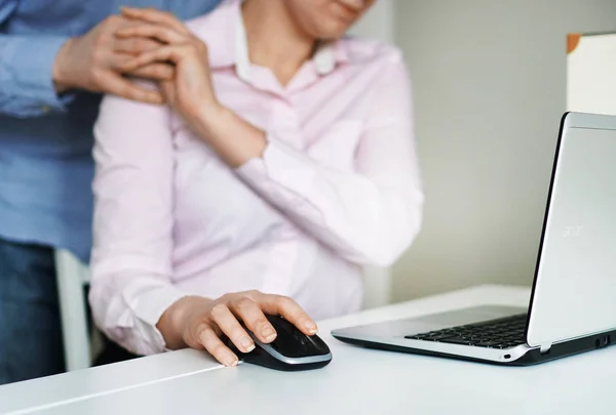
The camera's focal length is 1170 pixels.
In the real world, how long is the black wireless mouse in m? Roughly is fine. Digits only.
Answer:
0.1
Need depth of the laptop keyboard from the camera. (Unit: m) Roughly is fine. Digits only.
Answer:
1.3
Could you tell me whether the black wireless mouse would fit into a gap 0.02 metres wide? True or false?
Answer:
false
